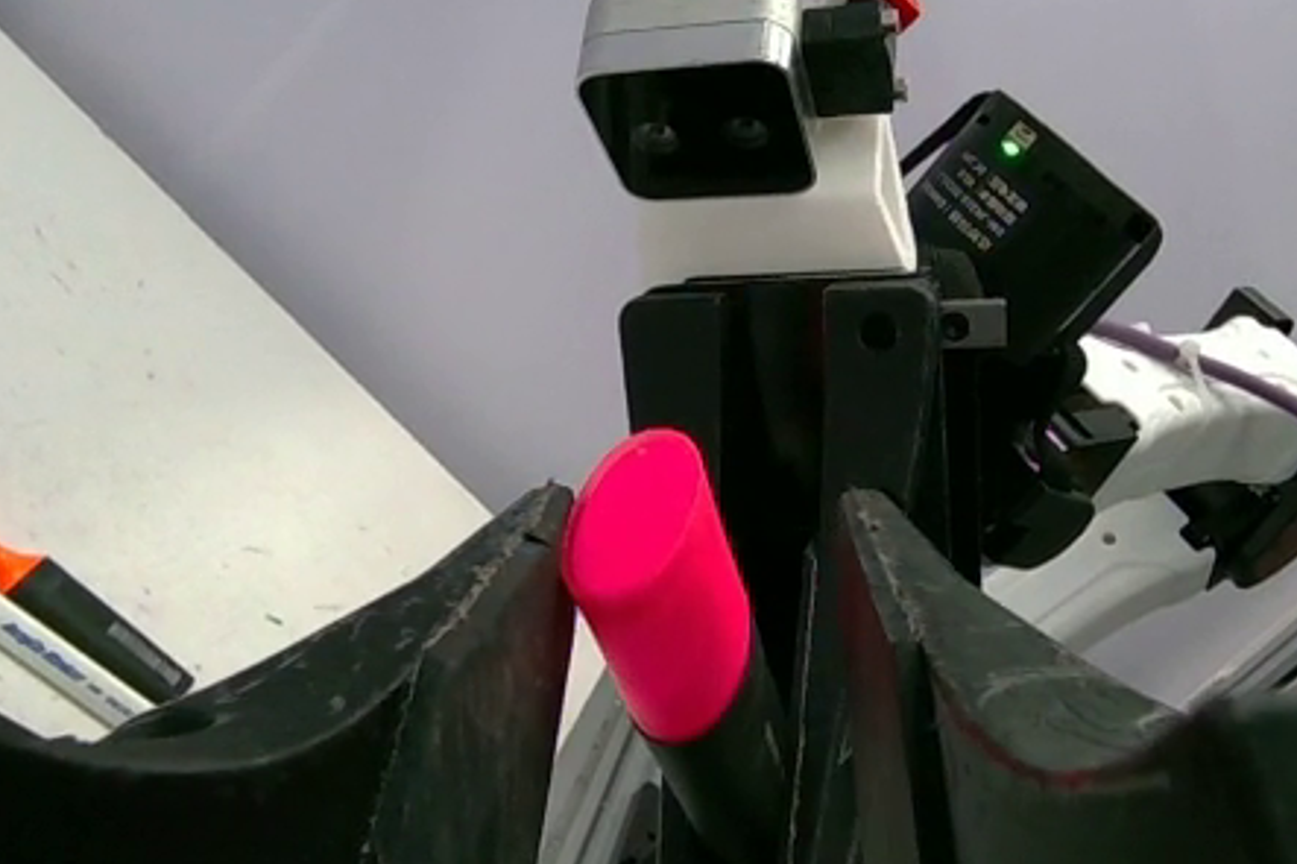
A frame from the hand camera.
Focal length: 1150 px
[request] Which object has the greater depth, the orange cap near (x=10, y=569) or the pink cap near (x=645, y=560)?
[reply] orange cap
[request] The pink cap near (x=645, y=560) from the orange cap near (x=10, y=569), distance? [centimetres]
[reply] 38.8
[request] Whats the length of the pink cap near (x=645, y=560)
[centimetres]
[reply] 3.9
